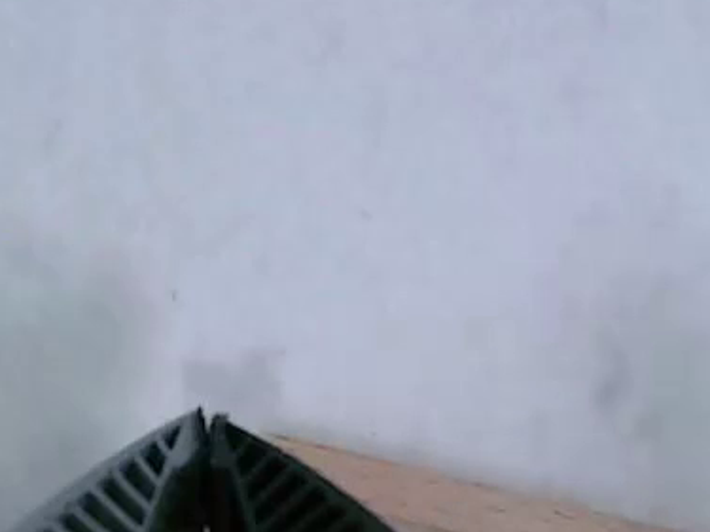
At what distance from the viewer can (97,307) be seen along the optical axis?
5.68 inches

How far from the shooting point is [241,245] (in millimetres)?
152

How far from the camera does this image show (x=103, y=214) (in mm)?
146

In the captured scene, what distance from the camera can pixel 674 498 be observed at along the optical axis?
16.8 cm

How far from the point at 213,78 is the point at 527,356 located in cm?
7.7

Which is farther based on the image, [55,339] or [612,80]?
[612,80]

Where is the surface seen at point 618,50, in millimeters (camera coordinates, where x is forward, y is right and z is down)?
(177, 50, -42)

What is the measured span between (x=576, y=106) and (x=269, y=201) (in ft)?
0.206

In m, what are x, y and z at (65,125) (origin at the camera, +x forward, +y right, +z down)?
(0.146, -0.051, -0.025)

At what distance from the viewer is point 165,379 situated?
146 mm

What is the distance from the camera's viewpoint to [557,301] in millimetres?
167

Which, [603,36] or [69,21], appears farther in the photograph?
[603,36]

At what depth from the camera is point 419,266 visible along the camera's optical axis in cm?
16.0

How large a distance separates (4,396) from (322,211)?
0.211 ft

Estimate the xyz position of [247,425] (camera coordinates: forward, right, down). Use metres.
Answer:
(0.148, -0.019, 0.028)

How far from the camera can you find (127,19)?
0.152m

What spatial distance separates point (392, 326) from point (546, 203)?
3.8cm

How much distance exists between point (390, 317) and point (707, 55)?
0.083 m

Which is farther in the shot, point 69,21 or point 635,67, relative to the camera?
point 635,67

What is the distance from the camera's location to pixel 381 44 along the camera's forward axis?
0.538 feet

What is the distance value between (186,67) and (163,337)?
0.049 meters
